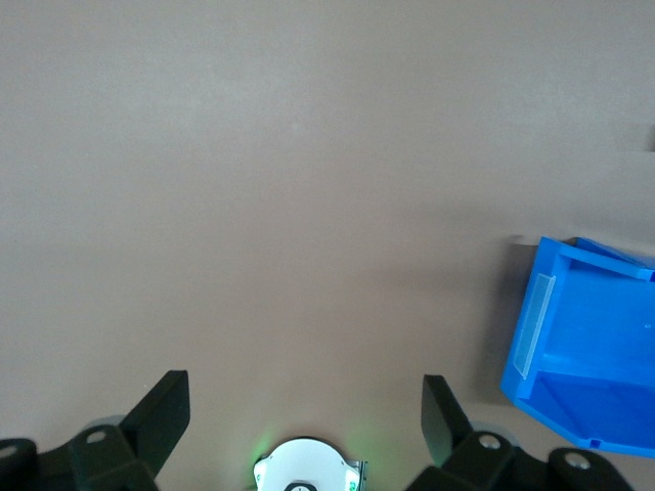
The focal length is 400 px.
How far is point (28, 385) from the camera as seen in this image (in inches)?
27.35

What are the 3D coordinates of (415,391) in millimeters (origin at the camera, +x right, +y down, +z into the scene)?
(138, 231, 645)

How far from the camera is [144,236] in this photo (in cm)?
61.1

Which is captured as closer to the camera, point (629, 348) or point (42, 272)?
point (629, 348)

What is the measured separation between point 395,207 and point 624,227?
0.325 m

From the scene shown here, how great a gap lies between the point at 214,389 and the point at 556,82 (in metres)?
0.689

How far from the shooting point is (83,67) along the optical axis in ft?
1.820

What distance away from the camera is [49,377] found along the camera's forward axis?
688mm

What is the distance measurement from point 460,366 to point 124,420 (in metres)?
0.593

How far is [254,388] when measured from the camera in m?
0.664

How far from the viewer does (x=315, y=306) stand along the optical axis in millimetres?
620

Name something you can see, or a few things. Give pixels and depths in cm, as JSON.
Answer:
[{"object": "blue bin", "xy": [583, 338], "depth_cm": 60.1}]

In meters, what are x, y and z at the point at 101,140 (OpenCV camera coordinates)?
(-0.337, -0.161, 0.579)

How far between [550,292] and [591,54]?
310 mm

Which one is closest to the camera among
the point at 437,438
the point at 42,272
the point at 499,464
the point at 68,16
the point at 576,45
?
the point at 499,464

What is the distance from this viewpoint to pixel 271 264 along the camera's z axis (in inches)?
23.94

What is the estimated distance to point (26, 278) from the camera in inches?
25.32

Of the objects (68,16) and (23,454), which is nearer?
(23,454)
